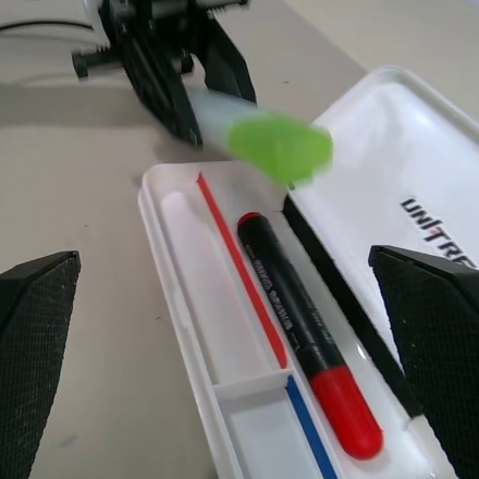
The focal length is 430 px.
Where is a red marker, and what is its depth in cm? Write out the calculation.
Pixel: (307, 333)
Opposite edges: (243, 218), (372, 458)
Apparent size = sqrt((372 - 243)**2 + (458 - 218)**2) = 272 px
True size ~ 13.1 cm
Depth = focal length * true size / apparent size = 430 * 13.1 / 272 = 20.7 cm
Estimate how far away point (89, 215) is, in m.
0.250
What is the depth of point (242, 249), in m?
0.245
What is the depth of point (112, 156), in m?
0.292
